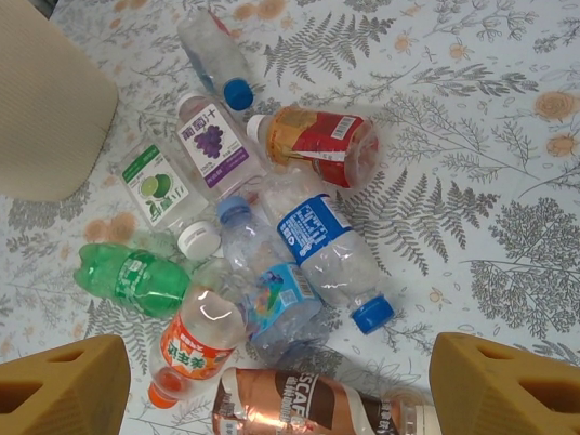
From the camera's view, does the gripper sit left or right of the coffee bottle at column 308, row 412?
Left
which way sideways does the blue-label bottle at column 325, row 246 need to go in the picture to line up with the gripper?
Left
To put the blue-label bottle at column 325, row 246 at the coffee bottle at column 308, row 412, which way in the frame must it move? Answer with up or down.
Down
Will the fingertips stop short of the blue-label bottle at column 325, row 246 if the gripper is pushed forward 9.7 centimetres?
Yes
